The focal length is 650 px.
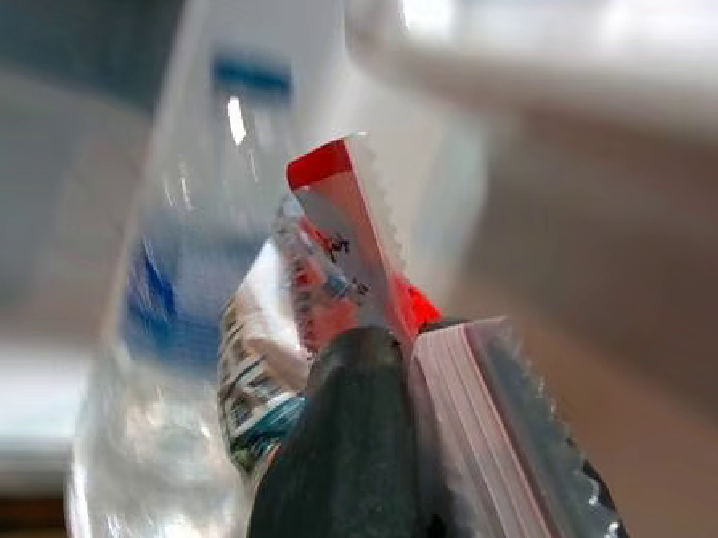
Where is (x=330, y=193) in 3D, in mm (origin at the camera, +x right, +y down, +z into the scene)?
(-5, -13, 109)

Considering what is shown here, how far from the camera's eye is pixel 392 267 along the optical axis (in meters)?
0.10

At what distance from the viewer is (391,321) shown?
10.1cm

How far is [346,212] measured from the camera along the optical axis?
0.351 feet

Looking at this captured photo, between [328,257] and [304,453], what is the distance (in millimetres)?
49

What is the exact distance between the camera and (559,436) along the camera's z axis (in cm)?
6.7

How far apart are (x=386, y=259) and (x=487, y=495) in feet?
0.16

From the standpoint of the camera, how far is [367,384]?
72 millimetres

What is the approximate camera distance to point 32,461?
1.266ft

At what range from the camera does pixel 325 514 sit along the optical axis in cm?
6.0

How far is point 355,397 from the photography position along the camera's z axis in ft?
0.23

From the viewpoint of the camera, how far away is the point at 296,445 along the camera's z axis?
2.74 inches

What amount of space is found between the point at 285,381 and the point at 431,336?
49 mm

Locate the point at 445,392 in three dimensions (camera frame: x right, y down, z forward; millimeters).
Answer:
(10, 14, 71)

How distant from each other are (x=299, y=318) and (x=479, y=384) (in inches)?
2.15

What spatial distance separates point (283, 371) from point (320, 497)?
2.36 inches

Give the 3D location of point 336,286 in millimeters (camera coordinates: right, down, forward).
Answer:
(-4, 3, 110)
